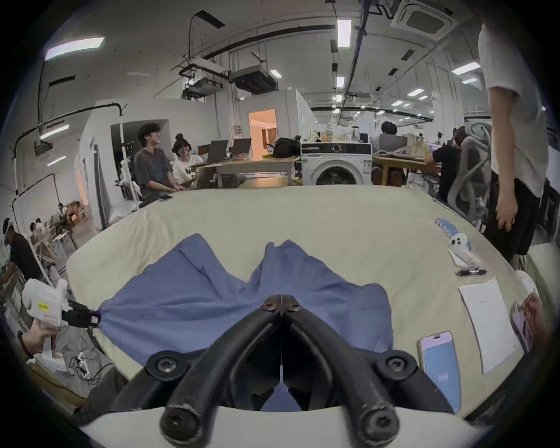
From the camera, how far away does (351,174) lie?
123.6 cm

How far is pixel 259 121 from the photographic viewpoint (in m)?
5.15

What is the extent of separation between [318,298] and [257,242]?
0.24 m

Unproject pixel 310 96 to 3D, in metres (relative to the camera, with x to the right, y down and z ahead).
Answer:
(1.226, -5.095, 5.263)

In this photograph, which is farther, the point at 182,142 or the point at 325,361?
the point at 182,142

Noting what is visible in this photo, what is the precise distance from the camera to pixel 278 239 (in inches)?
18.29

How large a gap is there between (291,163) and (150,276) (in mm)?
1146

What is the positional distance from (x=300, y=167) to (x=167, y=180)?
1.38 meters

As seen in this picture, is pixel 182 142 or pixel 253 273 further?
pixel 182 142

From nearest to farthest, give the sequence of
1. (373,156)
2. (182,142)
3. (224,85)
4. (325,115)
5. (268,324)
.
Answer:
1. (268,324)
2. (373,156)
3. (182,142)
4. (224,85)
5. (325,115)

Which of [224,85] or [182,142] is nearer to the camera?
[182,142]

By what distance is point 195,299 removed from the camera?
276 millimetres

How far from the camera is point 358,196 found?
2.492ft

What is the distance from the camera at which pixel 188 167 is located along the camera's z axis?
182.2cm

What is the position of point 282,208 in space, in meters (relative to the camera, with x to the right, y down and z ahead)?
(0.010, -0.066, 0.686)

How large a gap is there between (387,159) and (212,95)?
20.485 ft

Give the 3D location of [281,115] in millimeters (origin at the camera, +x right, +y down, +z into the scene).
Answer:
(67, -3753, 4965)

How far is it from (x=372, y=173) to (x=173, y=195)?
169.0cm

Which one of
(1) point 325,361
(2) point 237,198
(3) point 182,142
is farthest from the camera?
(3) point 182,142

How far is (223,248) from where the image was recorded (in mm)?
443

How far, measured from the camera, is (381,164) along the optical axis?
1120 millimetres

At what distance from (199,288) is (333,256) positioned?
0.31 metres

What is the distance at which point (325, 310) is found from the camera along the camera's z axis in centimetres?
23.8
